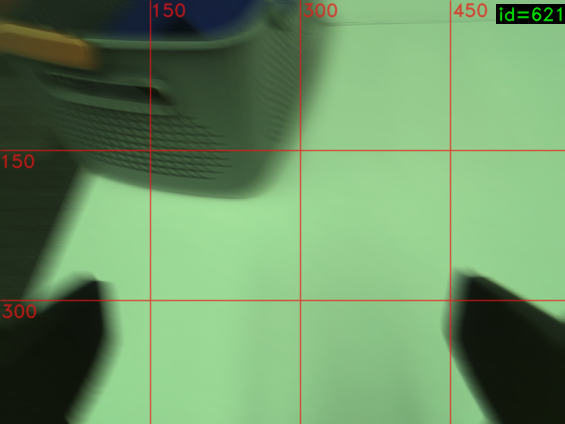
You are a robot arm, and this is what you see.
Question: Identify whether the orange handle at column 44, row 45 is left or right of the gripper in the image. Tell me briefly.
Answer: Easy: left.

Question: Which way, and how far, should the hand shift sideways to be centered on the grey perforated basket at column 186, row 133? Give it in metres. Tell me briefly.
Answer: From here, 0.08m left.

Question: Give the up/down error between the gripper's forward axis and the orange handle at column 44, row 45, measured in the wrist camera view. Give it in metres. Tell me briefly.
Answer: 0.06m up relative to the gripper axis.

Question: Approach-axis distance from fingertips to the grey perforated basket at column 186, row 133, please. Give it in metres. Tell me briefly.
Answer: 0.29m from the fingertips.

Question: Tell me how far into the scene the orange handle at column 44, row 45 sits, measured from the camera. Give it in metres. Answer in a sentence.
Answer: Its depth is about 0.33m.

